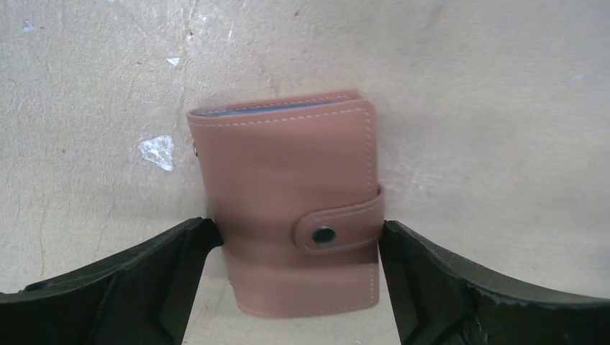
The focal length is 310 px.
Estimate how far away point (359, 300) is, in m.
0.152
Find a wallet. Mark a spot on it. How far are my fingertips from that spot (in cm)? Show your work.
Where the fingertips would meet: pixel (293, 225), depth ≈ 14.8 cm
Wallet: pixel (286, 149), depth ≈ 12.1 cm
Ahead = object depth − fingertip depth = 12.1 − 14.8 = -2.7 cm
Right of the fingertips ≈ -0.1 cm
Down from the fingertips ≈ -3.4 cm
Straight-line distance = √(ahead² + right² + down²) = √((-2.7)² + (-0.1)² + (-3.4)²) = 4.3 cm
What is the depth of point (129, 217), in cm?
15.7
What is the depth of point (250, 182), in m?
0.127
